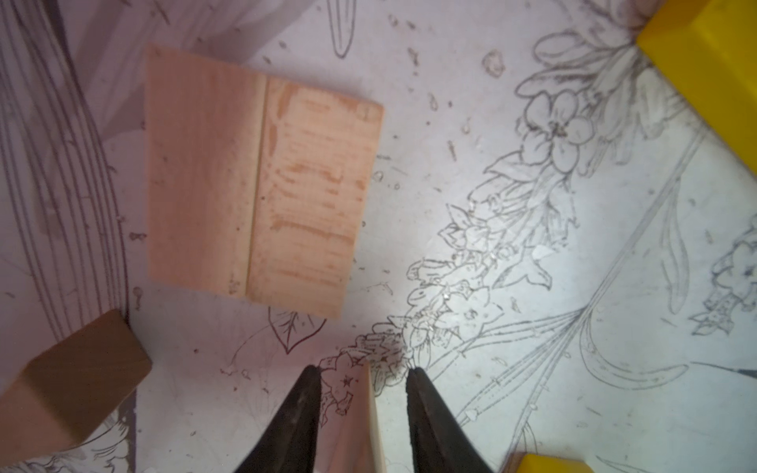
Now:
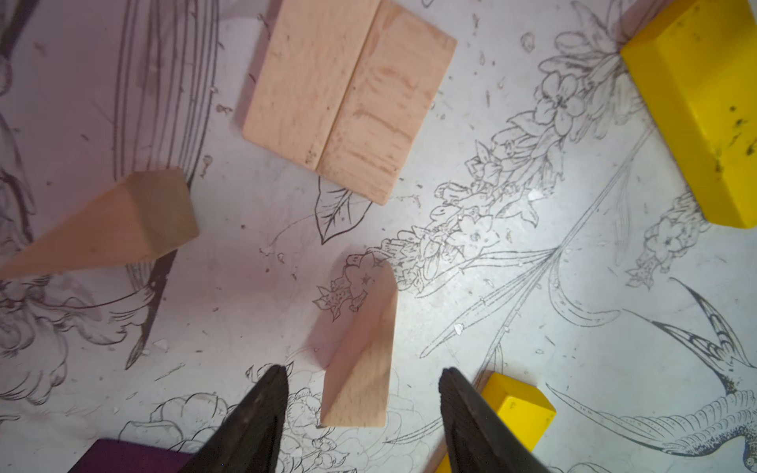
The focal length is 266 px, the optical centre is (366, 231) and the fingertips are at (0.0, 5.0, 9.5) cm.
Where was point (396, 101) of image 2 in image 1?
[319, 200]
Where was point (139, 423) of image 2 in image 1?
out of view
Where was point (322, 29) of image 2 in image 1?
[202, 138]
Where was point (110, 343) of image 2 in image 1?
out of view
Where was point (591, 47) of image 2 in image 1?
[590, 47]
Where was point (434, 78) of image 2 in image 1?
[362, 161]
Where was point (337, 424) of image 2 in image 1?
out of view
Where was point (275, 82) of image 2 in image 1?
[166, 213]
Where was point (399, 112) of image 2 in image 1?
[327, 212]
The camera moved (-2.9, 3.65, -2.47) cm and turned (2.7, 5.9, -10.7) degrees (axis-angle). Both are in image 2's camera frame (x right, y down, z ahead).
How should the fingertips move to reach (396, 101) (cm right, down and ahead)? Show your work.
In image 1: (319, 200)
Lens distortion: small
Corrected for the turn = (319, 200) rotated by (-2.7, -5.9, 10.7) degrees = (296, 201)
Parallax in x = 296 − 396 = -100 px
Pixels from centre = 296 − 366 = -70 px
Depth = (focal length × move right − pixels from centre × move ahead) ÷ parallax = (266 × (-2.9) − (-70) × (-2.47)) ÷ (-100) = (-771.4 − 172.9) ÷ (-100) = -944.3 ÷ (-100) = 9.4 cm
Right of the camera ≈ 1.1 cm
Down from the camera ≈ -4.4 cm
Offset = (right, down, depth) − fingertips = (1.1, -4.4, 9.4) − (0.0, 5.0, 9.5) = (1.1, -9.4, -0.1) cm
Would the fingertips close on that exact spot? no
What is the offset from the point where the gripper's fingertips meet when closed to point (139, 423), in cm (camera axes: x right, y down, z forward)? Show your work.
In image 1: out of view, so can't triangulate
Estimated depth ≈ 14.3 cm
Right of the camera ≈ -12.2 cm
Down from the camera ≈ 9.7 cm
Offset = (right, down, depth) − fingertips = (-12.2, 9.7, 14.3) − (0.0, 5.0, 9.5) = (-12.2, 4.7, 4.8) cm
Would the fingertips close on that exact spot? no
